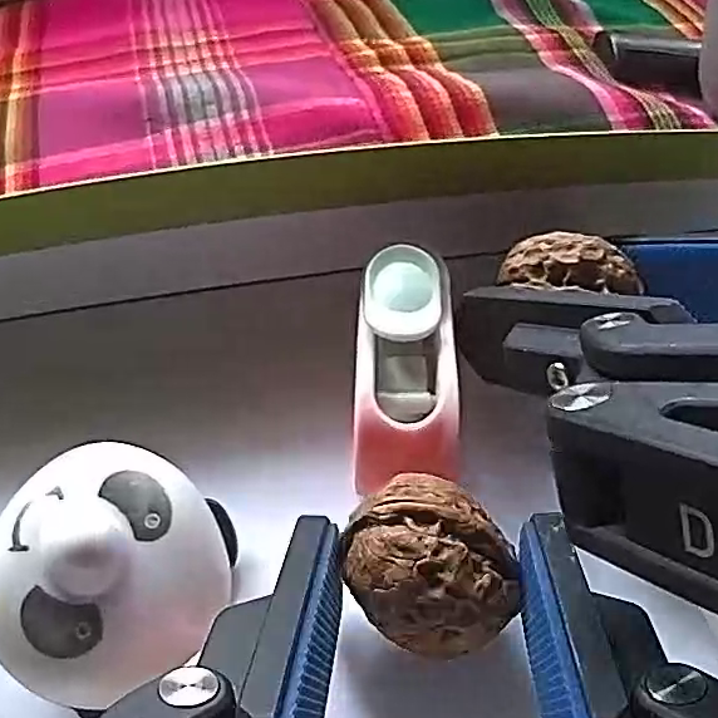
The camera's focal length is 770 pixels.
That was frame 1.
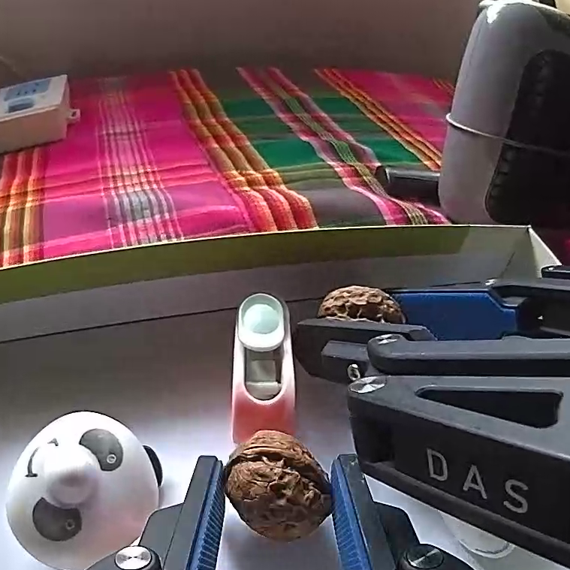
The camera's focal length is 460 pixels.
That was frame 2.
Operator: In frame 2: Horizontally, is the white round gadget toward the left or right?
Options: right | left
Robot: left
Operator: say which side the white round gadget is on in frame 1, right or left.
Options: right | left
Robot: left
